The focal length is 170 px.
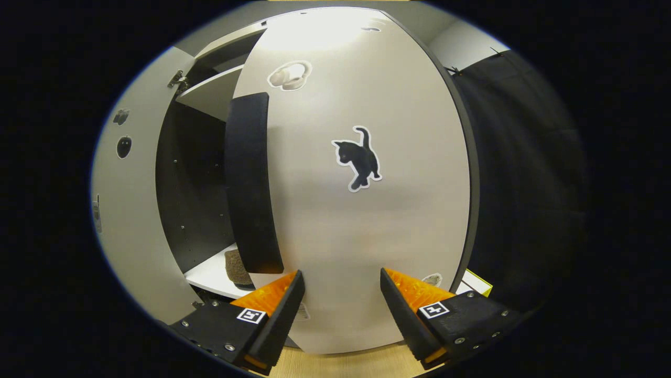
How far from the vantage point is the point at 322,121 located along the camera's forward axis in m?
0.128

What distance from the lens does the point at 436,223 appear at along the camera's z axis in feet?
0.473

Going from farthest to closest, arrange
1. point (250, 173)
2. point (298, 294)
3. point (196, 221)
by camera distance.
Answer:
point (196, 221)
point (298, 294)
point (250, 173)

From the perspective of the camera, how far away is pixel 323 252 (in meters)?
0.140

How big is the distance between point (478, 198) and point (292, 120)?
0.220 metres

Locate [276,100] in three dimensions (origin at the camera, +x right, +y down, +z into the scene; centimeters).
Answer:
(-5.5, -9.5, 12.3)

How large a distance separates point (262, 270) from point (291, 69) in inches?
8.28

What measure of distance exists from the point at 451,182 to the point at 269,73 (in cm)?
22.8

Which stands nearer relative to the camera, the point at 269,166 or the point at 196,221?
the point at 269,166

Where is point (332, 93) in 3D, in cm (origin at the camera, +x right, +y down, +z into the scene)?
(-0.4, -10.2, 12.6)

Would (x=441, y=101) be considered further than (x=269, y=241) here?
Yes

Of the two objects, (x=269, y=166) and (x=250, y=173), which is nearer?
(x=250, y=173)

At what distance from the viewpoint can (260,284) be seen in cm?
13.8

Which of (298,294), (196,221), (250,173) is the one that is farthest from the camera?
(196,221)

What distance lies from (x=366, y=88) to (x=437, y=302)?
19.9 centimetres

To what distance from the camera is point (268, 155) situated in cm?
12.7

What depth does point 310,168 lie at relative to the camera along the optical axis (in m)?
0.131

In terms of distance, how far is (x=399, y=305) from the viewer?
0.082 meters

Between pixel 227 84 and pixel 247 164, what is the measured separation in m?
0.344

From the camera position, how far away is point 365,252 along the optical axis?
0.467 ft

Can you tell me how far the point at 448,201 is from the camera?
14.3 cm

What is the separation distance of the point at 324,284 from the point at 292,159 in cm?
13.7

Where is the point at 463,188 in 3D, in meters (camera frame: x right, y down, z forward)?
(0.137, -0.005, 0.143)
